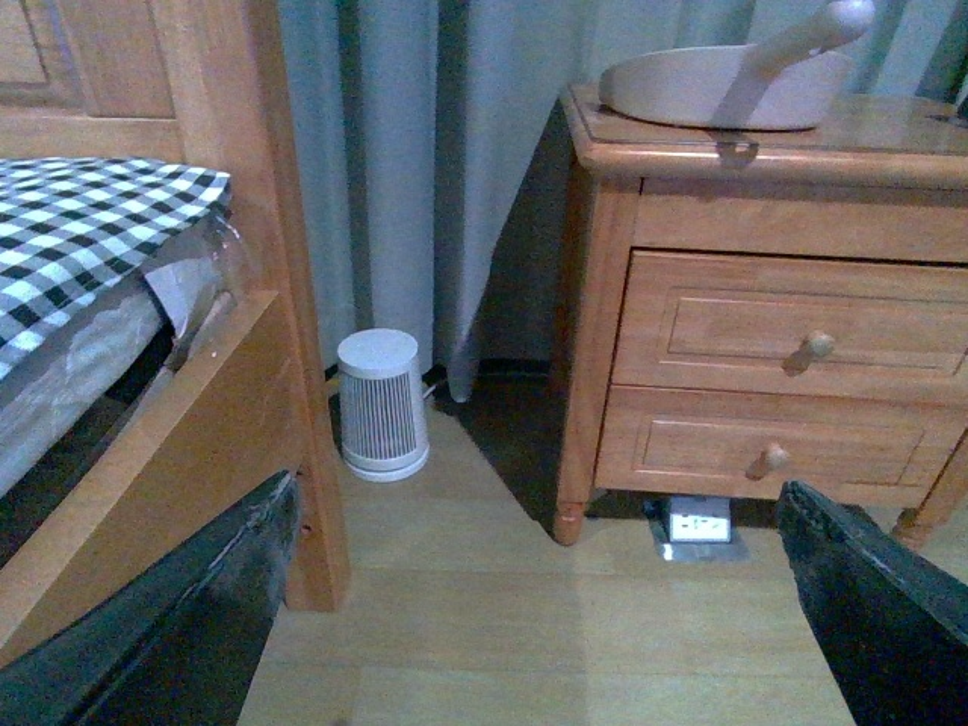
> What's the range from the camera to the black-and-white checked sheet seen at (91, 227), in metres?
0.307 metres or so.
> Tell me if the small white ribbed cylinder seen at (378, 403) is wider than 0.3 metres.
No.
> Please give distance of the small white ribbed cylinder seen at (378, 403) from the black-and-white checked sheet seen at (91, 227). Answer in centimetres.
About 54.3 centimetres, straight-line.
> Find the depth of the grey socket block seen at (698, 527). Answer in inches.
Close to 29.9 inches.
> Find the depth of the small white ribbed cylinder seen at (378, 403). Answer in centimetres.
Estimated at 83.4 centimetres.
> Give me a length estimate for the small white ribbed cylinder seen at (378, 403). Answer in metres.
I'd say 0.223 metres.
